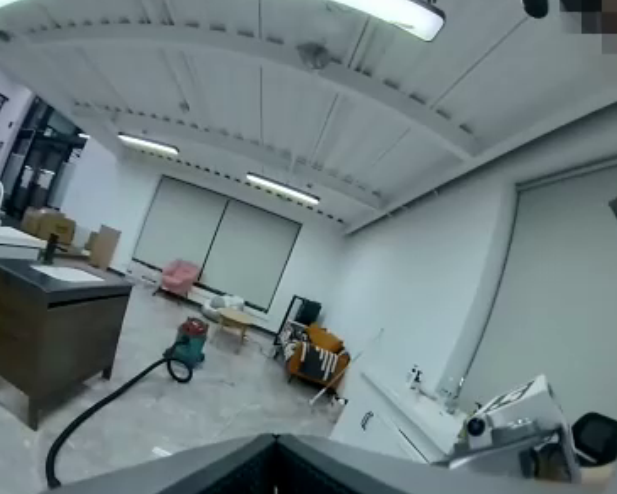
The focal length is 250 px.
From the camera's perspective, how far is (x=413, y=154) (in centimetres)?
271.9

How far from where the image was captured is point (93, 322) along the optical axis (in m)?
1.071

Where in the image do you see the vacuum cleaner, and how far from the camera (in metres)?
(188, 337), 2.184 metres

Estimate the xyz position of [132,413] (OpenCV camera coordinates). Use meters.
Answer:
(-1.080, 0.982, 1.114)

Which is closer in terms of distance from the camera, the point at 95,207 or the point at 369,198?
the point at 369,198

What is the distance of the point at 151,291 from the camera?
4.630m

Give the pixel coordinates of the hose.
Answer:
[87, 408]

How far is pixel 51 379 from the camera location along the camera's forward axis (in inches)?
29.05

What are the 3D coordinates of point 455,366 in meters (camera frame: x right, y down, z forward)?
(1.084, 0.788, 1.604)

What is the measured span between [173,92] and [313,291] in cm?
441.0

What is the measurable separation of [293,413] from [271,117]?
3232 mm

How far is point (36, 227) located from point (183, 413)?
5.756m

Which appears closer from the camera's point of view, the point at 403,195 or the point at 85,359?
the point at 85,359

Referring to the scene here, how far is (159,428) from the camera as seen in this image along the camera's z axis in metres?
1.103

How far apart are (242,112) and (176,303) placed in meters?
3.646

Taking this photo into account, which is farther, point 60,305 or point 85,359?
point 85,359

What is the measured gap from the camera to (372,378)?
59.79 inches

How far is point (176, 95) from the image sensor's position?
9.511 feet

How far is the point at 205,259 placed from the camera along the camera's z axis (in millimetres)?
5409
